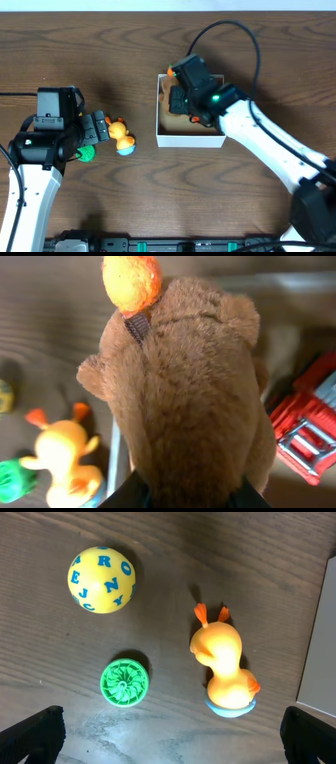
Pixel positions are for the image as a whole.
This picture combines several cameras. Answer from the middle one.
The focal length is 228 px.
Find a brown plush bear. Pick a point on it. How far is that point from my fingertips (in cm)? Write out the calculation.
Where the fingertips would meet: pixel (185, 464), depth: about 9.5 cm
Brown plush bear: pixel (188, 397), depth: about 7.2 cm
Forward = object depth - fingertip depth = 7.2 - 9.5 = -2.3 cm
Right of the fingertips: about 0.1 cm
Down from the fingertips: about -3.0 cm
Straight-line distance = sqrt(forward^2 + right^2 + down^2) = sqrt((-2.3)^2 + 0.1^2 + (-3.0)^2) = 3.8 cm
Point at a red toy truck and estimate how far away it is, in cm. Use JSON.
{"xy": [331, 420], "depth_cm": 13.5}
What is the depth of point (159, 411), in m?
0.071
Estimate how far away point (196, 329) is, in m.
0.081
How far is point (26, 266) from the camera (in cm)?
30.9
